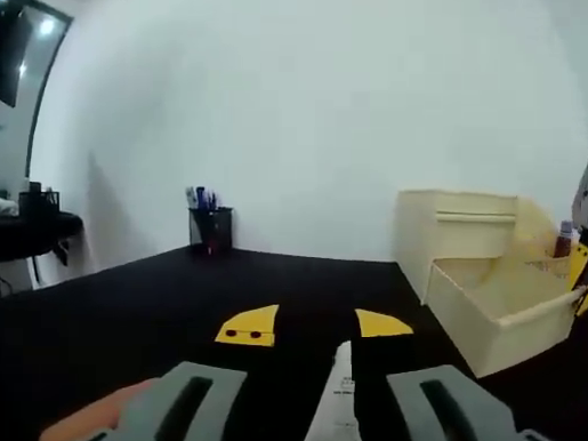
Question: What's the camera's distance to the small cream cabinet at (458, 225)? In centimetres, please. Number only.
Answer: 24.7

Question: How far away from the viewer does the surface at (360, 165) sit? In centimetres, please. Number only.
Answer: 46.6

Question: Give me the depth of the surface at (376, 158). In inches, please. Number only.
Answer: 18.0

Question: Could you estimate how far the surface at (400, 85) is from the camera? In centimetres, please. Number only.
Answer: 42.1

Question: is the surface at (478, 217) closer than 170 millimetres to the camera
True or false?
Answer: False

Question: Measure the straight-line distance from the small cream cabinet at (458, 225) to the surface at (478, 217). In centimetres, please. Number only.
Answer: 3.2

